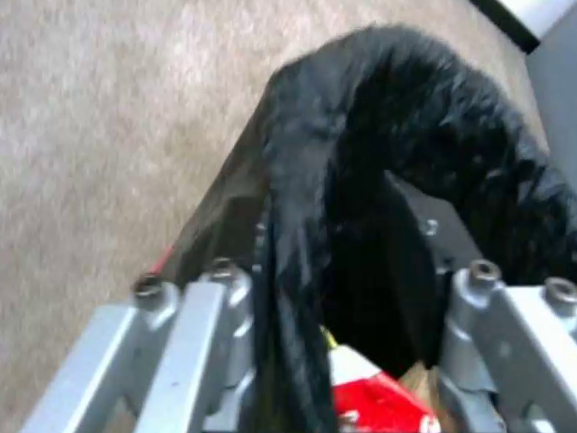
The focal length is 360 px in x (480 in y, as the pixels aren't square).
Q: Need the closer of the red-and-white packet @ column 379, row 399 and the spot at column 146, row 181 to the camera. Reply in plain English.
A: That's the red-and-white packet @ column 379, row 399.
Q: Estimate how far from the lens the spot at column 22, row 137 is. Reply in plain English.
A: Around 35.4 centimeters.
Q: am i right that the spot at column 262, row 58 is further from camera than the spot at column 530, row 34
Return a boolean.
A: false
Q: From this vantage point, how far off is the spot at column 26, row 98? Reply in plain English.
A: 36.8 centimeters from the camera.
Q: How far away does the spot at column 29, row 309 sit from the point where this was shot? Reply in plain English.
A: The spot at column 29, row 309 sits about 31.0 centimeters away.
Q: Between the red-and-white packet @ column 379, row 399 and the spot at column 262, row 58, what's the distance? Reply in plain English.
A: approx 42.9 centimeters
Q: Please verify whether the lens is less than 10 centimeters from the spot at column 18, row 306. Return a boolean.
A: false
